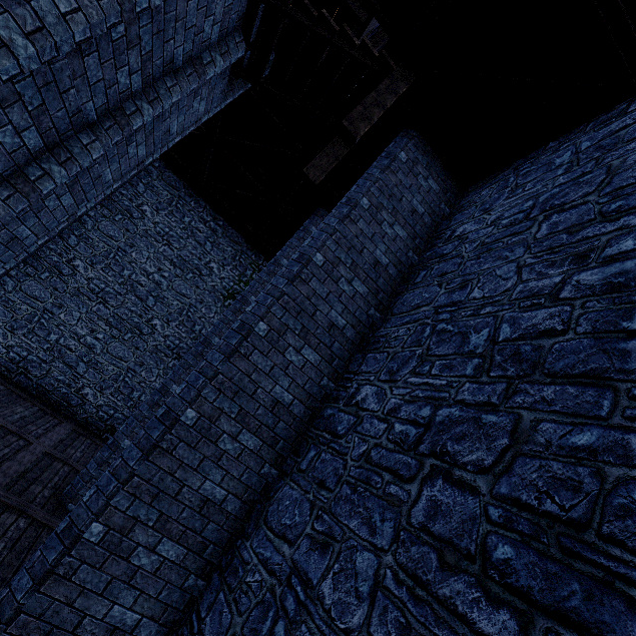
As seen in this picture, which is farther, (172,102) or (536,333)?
(172,102)

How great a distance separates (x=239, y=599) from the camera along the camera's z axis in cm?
338

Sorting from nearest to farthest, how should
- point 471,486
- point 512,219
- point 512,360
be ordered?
1. point 471,486
2. point 512,360
3. point 512,219

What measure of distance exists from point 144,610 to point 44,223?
5.34 meters

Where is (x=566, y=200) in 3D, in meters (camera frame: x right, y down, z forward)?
(3.10, -1.46, 4.00)

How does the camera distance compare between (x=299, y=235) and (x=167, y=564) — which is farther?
(x=299, y=235)

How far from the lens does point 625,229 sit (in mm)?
3006

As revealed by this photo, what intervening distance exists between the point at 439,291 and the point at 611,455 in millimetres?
3090

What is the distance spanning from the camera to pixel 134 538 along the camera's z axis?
3.73m

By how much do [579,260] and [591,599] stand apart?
2794mm

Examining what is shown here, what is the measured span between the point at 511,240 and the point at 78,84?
5.43 m

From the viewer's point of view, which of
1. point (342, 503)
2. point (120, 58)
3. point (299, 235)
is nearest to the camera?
point (342, 503)

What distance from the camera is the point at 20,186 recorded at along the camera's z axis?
371 centimetres

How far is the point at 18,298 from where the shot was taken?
1140 centimetres

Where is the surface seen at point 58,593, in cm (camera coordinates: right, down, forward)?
(-274, 291, 338)

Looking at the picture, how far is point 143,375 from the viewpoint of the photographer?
12.9 metres

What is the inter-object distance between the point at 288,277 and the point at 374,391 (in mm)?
2146

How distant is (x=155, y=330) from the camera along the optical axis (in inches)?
521

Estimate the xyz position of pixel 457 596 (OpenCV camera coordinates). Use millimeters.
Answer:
(870, 1739, 2001)

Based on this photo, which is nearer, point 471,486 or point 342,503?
point 471,486

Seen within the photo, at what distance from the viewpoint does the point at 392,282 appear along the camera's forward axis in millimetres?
5878

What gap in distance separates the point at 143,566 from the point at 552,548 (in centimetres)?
419

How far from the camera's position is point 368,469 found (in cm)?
332
